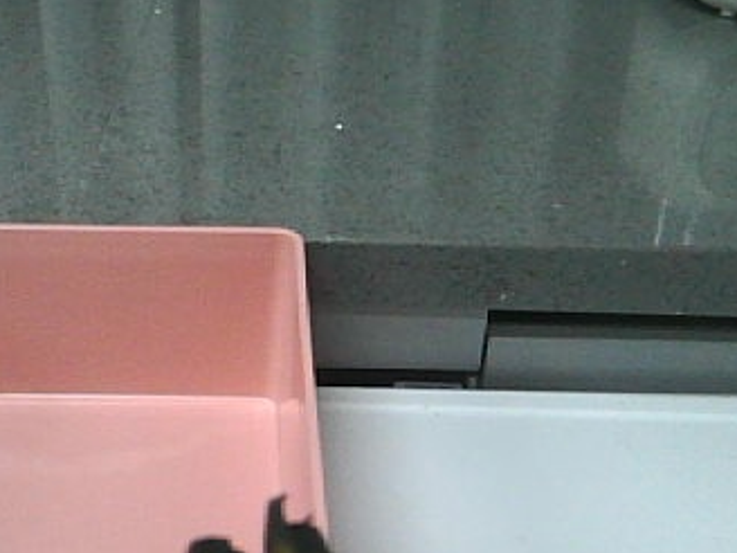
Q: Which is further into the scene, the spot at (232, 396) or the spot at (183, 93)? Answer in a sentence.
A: The spot at (183, 93) sits farther back.
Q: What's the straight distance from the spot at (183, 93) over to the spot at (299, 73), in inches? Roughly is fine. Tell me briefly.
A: ~4 inches
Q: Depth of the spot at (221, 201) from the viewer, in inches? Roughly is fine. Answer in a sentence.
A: I'd say 24 inches.
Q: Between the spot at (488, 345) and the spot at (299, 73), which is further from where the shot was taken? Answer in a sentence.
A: My answer is the spot at (299, 73).
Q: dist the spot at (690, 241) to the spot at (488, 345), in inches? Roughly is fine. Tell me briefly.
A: Looks like 5 inches.
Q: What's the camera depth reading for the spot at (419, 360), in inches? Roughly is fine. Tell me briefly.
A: Close to 25 inches.
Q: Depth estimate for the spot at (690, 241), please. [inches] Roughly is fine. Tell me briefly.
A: Somewhere near 24 inches.
